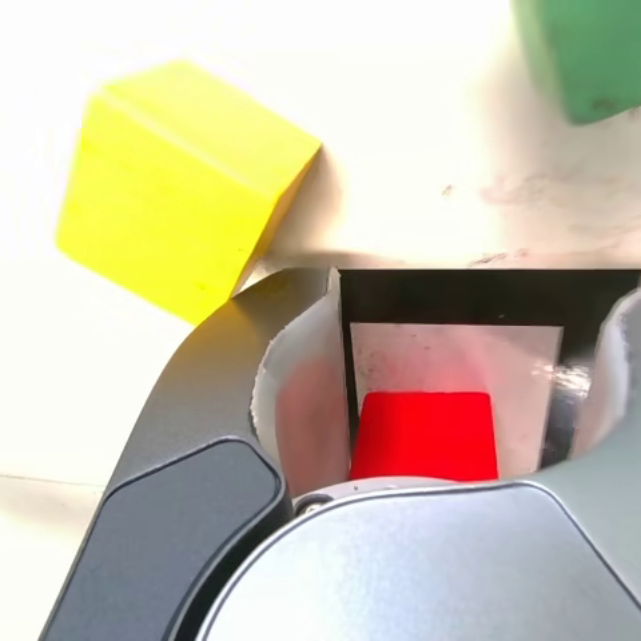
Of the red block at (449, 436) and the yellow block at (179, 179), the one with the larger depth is the red block.
